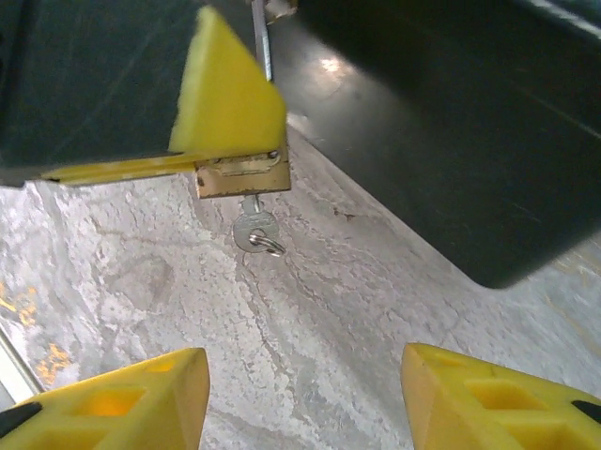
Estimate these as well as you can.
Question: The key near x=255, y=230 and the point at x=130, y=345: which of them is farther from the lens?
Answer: The point at x=130, y=345

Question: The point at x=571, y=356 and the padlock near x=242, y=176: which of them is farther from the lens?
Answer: The point at x=571, y=356

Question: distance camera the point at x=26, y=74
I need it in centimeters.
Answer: 7.0 centimeters

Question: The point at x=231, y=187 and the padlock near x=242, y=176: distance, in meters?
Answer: 0.005 meters

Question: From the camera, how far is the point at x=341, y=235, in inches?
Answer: 7.5 inches

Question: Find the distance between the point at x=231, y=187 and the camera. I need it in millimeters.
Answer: 111 millimeters

